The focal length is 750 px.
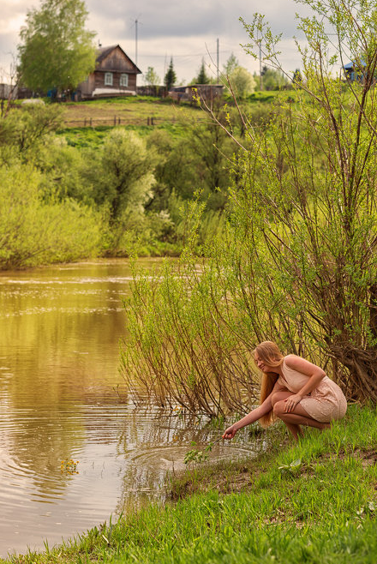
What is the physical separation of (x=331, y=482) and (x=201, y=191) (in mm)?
5515

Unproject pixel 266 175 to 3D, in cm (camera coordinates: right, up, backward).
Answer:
(92, 126, -881)

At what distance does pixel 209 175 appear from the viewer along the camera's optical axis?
5659 cm

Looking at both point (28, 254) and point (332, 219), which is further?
point (28, 254)

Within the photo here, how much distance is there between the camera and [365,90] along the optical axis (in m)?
7.95

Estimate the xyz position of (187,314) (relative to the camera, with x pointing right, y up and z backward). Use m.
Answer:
(-0.02, -0.42, -9.69)

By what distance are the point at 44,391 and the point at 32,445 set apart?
297 cm

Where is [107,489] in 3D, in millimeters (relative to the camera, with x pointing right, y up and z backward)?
(-758, -1934, -7014)

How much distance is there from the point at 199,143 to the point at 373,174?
49587 mm

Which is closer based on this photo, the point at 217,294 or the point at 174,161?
the point at 217,294

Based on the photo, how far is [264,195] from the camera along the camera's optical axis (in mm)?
8722

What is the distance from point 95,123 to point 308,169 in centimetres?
7157

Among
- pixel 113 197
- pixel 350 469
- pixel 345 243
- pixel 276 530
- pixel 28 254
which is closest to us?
pixel 276 530

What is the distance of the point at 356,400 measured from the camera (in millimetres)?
8478

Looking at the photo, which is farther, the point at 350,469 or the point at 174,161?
the point at 174,161

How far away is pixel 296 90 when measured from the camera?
871 centimetres

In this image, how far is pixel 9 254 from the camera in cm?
3370

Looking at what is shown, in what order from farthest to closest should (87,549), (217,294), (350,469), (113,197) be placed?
(113,197)
(217,294)
(350,469)
(87,549)

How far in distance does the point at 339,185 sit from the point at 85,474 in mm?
4013

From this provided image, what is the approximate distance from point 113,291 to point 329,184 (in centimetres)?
1940

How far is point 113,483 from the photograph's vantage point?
23.5ft

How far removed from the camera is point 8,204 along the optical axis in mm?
35185

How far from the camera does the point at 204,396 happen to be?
979cm
